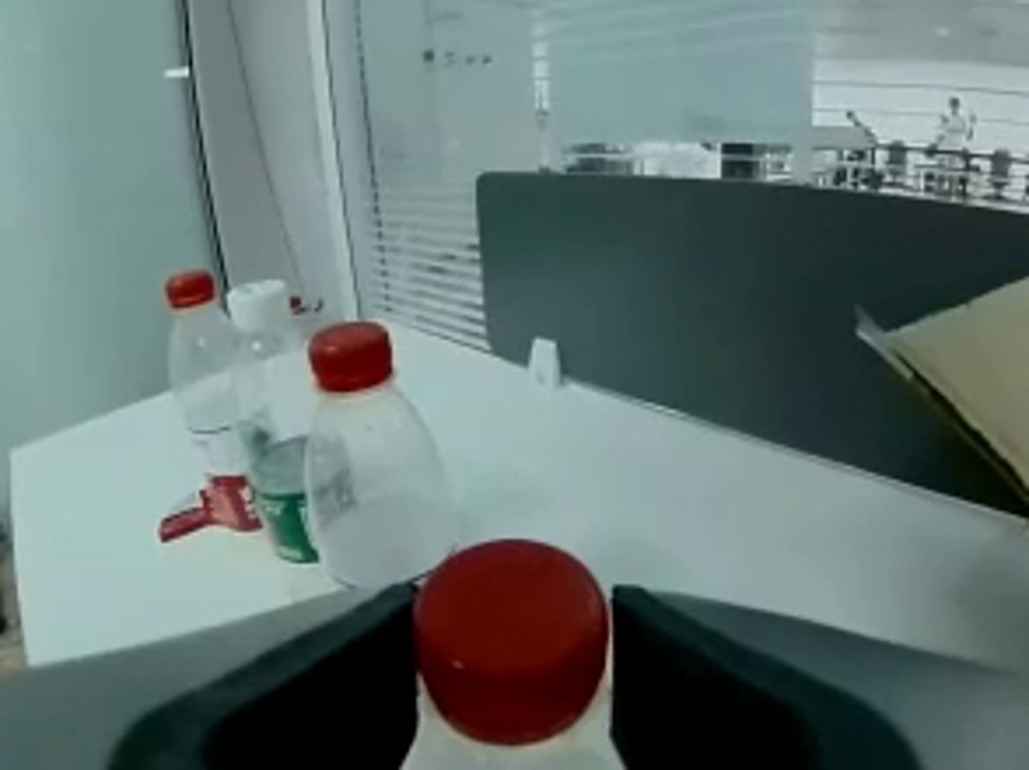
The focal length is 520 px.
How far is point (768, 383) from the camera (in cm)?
46.0
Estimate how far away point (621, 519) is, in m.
0.41
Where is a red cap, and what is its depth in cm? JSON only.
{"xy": [509, 624], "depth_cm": 8.7}
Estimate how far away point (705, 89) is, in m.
0.49
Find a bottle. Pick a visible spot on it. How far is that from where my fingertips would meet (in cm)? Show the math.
Where the fingertips would meet: at (476, 575), depth ≈ 10.7 cm
Bottle: at (383, 523), depth ≈ 19.9 cm
Forward = object depth - fingertip depth = 19.9 - 10.7 = 9.2 cm
Right of the fingertips ≈ -4.3 cm
Down from the fingertips ≈ 2.4 cm
Total distance = sqrt(forward^2 + right^2 + down^2) = sqrt(9.2^2 + (-4.3)^2 + 2.4^2) = 10.4 cm
